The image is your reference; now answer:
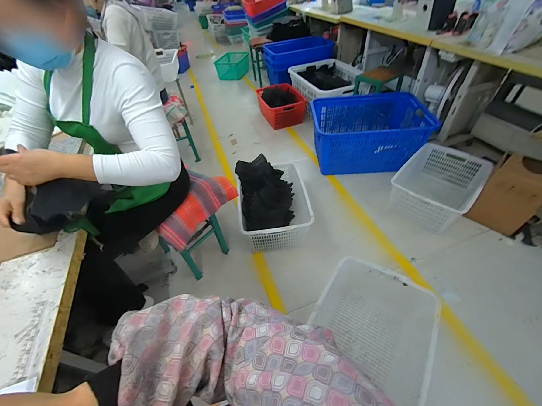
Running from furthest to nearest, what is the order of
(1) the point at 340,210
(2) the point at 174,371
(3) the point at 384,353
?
(1) the point at 340,210 → (3) the point at 384,353 → (2) the point at 174,371

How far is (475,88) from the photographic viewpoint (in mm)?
1550

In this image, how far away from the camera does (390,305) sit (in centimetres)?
102.4

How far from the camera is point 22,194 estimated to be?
22.08 inches

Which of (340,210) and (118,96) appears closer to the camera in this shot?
(118,96)

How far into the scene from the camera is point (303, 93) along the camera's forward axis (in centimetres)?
222.6

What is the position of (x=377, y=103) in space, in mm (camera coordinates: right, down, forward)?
(824, -770, 1847)

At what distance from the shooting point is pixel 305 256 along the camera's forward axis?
4.030ft

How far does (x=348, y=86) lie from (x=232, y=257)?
1589mm

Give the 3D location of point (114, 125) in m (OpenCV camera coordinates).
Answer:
(-0.436, -0.216, 0.663)

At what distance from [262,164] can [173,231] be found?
0.715 m

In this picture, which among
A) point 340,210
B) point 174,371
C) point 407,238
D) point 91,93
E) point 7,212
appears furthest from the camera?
point 340,210

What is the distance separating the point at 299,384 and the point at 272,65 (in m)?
2.679

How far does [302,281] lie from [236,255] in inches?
16.68

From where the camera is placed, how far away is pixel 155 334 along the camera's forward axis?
0.252 meters

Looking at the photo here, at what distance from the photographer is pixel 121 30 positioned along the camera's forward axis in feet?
4.281

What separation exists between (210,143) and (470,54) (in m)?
1.912

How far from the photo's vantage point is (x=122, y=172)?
0.591m

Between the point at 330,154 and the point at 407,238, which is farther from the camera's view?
the point at 330,154

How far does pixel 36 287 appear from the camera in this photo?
22.21 inches

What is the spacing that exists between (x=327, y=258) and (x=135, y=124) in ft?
3.076

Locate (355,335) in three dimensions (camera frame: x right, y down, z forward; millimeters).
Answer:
(374, 587, 1055)

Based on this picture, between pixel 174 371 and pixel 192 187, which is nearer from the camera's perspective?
pixel 174 371
